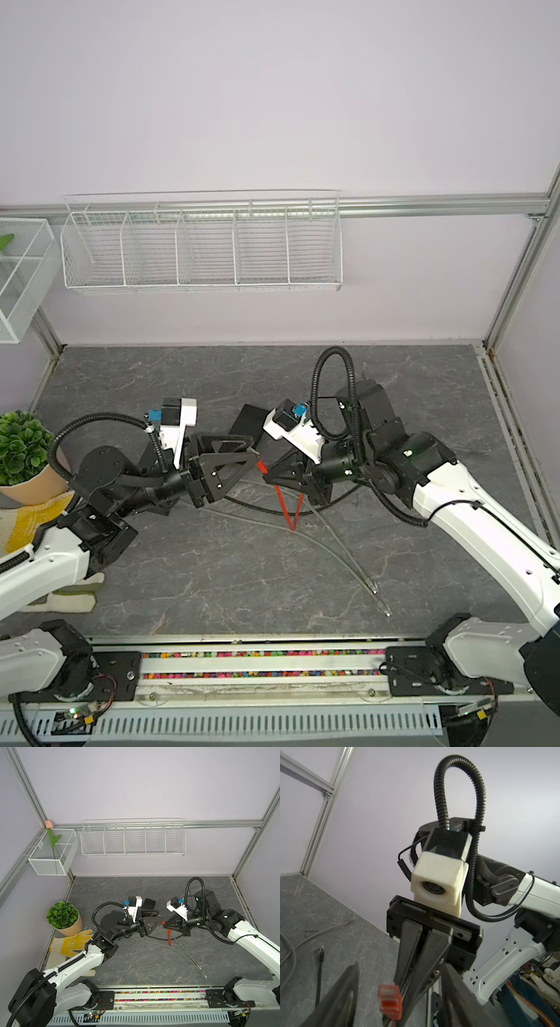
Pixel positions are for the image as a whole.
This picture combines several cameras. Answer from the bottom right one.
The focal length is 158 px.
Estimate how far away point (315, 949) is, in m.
0.447
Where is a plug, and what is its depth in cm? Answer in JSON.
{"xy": [389, 1000], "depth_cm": 9.3}
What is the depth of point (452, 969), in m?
0.086
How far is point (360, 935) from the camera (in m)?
0.597
